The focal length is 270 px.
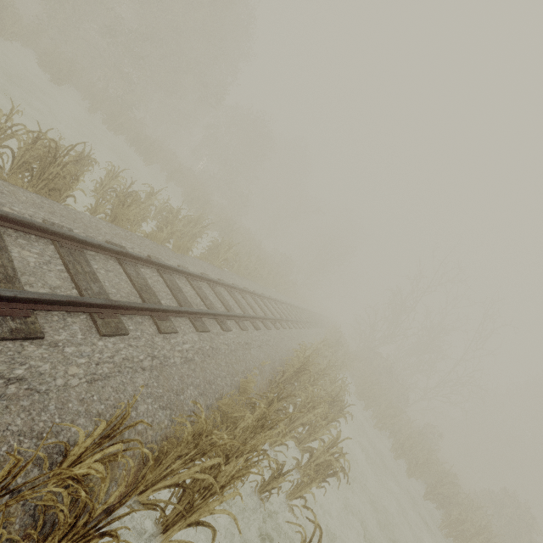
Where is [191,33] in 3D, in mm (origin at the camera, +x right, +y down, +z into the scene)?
(-5865, -17408, 19859)

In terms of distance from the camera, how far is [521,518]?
1869cm

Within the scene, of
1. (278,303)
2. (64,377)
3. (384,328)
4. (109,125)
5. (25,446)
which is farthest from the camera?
(384,328)

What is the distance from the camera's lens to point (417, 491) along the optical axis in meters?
13.7

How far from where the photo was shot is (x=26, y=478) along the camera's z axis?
2336mm

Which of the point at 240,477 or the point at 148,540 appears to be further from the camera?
the point at 148,540

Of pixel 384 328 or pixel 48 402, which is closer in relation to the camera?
pixel 48 402

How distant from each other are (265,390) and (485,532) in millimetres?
11696

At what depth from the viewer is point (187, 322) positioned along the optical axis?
6.05 metres

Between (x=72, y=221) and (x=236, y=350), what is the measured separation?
4.84 meters

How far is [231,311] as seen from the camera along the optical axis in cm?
870

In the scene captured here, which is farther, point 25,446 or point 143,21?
point 143,21

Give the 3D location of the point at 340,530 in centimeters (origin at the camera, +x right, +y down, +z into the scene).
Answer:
(173, 650, 680)

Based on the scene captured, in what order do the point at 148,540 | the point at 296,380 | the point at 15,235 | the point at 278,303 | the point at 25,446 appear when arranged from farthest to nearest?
1. the point at 278,303
2. the point at 296,380
3. the point at 15,235
4. the point at 148,540
5. the point at 25,446

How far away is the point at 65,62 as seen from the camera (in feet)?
54.4

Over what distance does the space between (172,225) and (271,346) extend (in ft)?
19.8

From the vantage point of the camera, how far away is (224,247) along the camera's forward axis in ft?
41.8

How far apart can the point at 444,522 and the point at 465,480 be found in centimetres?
2424

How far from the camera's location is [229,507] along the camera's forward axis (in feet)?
15.8

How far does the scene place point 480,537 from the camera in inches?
430

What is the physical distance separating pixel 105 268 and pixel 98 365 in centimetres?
221

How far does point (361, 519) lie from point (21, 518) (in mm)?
9065
